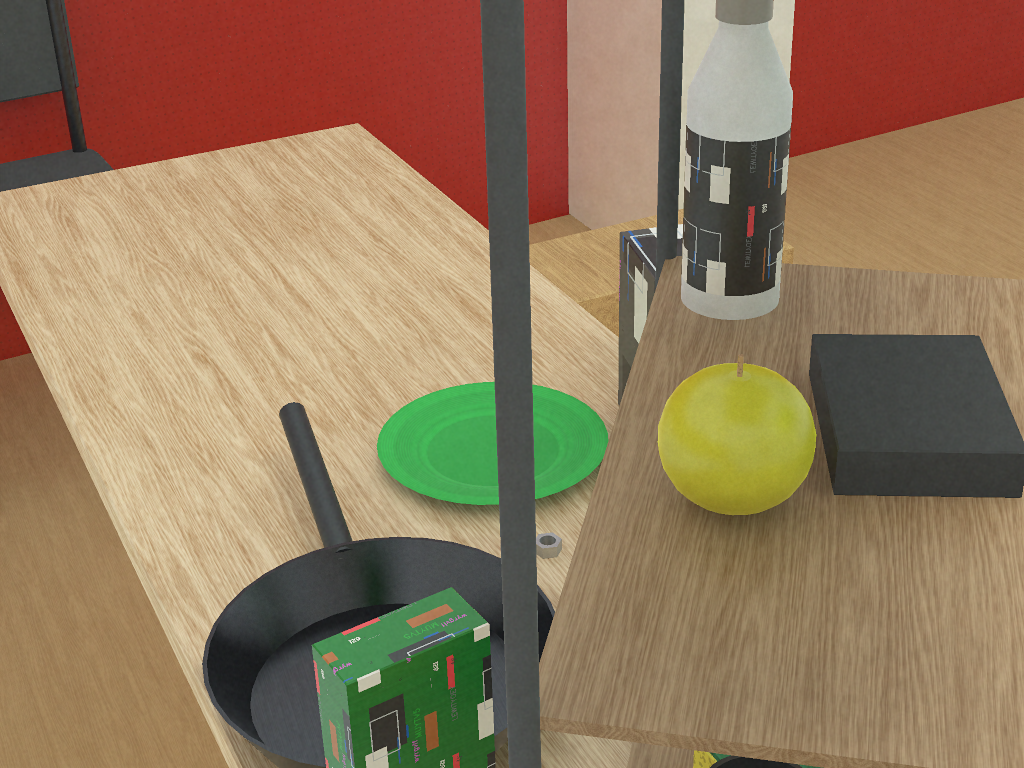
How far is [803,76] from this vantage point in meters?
3.958

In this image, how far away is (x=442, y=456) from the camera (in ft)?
4.239

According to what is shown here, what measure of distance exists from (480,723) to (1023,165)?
11.422 feet

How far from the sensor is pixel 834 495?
702 millimetres

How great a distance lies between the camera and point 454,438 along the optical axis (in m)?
1.317

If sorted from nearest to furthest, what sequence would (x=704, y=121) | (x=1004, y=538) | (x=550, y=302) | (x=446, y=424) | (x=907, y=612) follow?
(x=907, y=612)
(x=1004, y=538)
(x=704, y=121)
(x=446, y=424)
(x=550, y=302)

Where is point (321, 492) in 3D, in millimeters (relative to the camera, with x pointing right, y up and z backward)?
(-145, -83, -1158)

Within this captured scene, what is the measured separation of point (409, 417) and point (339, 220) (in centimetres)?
47.5

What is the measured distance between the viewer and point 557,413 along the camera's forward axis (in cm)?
133.6

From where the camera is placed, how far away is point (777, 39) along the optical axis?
3227 mm

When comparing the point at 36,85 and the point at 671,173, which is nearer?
the point at 671,173

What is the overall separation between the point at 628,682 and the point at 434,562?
53.1cm

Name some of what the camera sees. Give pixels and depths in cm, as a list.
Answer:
- box (914,417): 71.2 cm
- plate (462,443): 130.9 cm

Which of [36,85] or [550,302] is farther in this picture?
[36,85]

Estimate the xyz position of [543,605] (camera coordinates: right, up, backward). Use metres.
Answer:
(0.022, -0.154, -1.052)

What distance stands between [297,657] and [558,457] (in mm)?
316

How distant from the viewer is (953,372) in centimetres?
74.7

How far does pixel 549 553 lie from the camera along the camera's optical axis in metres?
1.167
